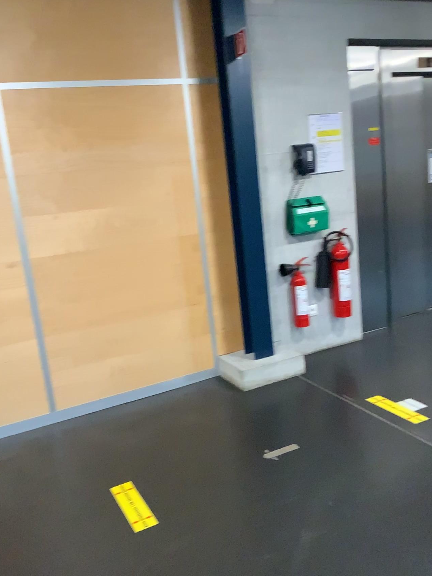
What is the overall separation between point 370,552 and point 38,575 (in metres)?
1.27

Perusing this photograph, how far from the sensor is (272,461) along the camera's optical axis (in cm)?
273

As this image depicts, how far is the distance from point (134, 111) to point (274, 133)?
3.35 ft

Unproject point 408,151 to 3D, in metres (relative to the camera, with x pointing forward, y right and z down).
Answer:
(4.63, 1.66, -1.17)

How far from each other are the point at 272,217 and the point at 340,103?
1.06m

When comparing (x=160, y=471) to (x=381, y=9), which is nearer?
(x=160, y=471)

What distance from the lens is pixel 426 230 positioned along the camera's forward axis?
16.0 feet

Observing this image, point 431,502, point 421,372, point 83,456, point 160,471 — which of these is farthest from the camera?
point 421,372

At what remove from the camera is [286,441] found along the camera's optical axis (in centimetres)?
291

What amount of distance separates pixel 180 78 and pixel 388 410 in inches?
96.5

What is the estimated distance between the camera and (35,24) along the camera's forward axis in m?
3.10

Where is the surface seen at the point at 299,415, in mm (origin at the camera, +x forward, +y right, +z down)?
(3194, 495, 755)

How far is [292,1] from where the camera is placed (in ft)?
12.2

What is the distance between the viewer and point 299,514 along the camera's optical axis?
2.29 m

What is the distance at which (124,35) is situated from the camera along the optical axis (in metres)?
3.33

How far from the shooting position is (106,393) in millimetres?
3639

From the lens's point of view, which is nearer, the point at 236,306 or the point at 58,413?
the point at 58,413

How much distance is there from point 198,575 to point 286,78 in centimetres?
319

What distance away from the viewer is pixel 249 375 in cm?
370

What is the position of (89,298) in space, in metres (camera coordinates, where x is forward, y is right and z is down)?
(3.48, -0.82, 0.07)

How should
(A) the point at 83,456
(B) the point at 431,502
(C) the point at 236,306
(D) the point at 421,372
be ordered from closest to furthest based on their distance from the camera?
1. (B) the point at 431,502
2. (A) the point at 83,456
3. (D) the point at 421,372
4. (C) the point at 236,306

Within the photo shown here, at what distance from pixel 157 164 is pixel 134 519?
2173mm
